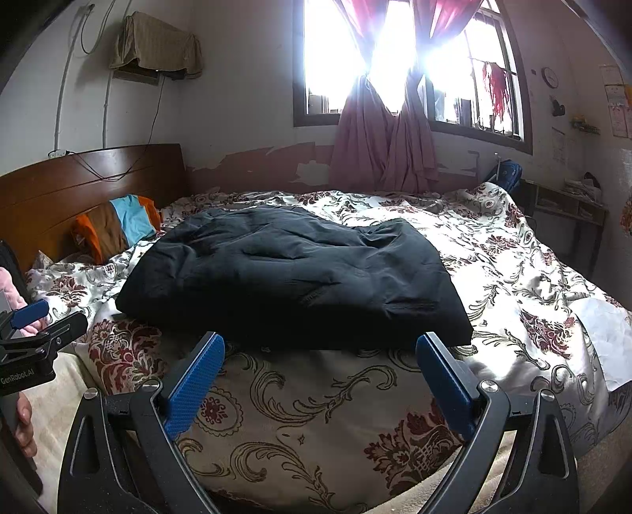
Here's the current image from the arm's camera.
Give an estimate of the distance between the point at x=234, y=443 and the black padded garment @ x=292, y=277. It comes to 20.8 cm.
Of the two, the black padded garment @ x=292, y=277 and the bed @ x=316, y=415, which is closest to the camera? The bed is nearer.
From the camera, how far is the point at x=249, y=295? 26.6 cm or so.
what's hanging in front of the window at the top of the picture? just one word curtains
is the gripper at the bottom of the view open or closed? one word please open
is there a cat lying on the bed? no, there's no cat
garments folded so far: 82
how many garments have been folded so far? 82 garments
